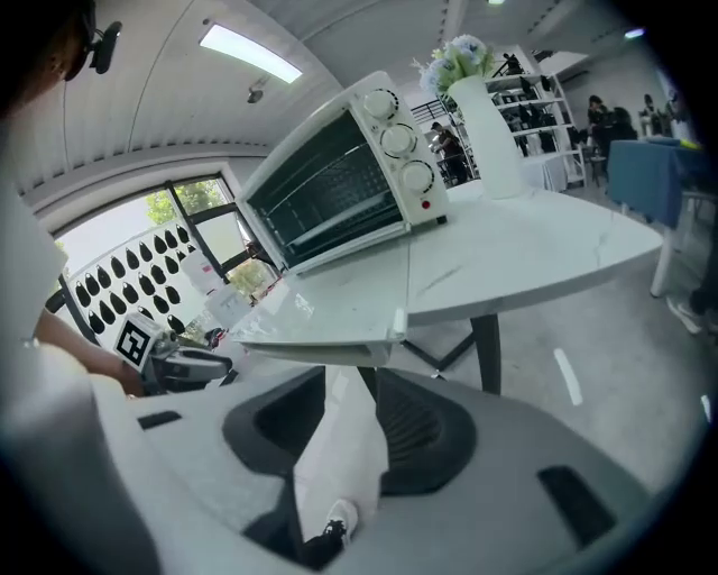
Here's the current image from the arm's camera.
lens-to-point [296, 191] distance - 33 centimetres
pixel of the oven - [338, 180]
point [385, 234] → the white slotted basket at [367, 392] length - not in the image
